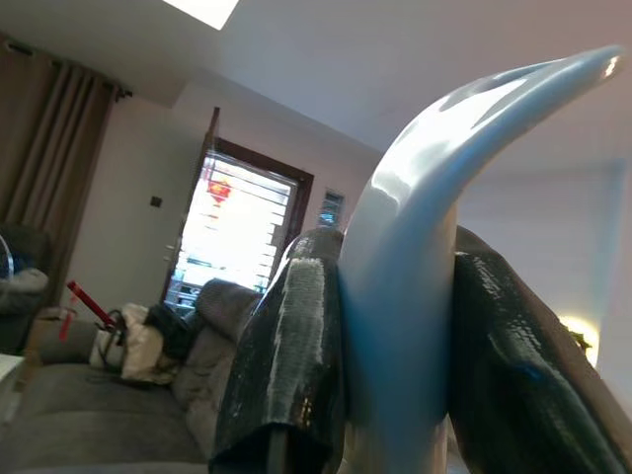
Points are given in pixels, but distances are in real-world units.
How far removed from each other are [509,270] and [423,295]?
0.017 m

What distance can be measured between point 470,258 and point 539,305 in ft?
0.042

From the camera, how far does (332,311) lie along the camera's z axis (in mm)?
63

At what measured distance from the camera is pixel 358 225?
69 mm

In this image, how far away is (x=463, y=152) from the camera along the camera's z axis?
0.197 ft

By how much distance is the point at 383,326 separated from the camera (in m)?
0.065

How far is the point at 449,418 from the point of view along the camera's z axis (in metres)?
0.069

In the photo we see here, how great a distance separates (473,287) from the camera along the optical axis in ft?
0.214

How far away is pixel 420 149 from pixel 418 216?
12 millimetres

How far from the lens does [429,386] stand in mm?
67

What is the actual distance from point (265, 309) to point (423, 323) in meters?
0.026

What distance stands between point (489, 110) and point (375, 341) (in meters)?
0.041

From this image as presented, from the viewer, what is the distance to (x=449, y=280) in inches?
2.59

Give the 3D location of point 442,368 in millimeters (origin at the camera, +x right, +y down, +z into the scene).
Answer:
(21, 23, 67)

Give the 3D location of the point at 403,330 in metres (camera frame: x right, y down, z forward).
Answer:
(0.014, 0.016, 0.065)

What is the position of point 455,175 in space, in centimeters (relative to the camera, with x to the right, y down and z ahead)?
(2.1, -0.8, 6.0)

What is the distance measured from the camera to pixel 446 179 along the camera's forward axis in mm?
60

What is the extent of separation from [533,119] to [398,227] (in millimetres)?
26
